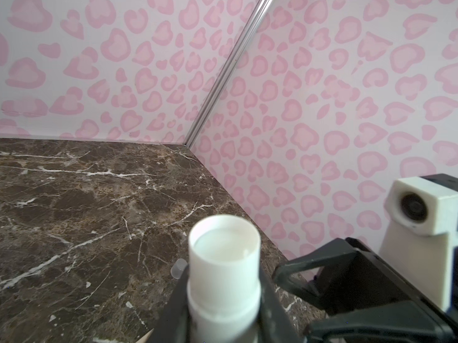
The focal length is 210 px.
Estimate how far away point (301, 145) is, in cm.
69.7
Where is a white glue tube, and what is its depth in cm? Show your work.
Position in the image: (224, 239)
Opposite edges: (188, 278), (258, 278)
Size in the image = 258 - 188 = 70 px
Actual size ≈ 2.2 cm
Distance from the camera = focal length × actual size / size in the image = 210 × 2.2 / 70 = 6.6 cm
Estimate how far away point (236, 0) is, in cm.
67.1
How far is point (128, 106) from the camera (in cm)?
62.5
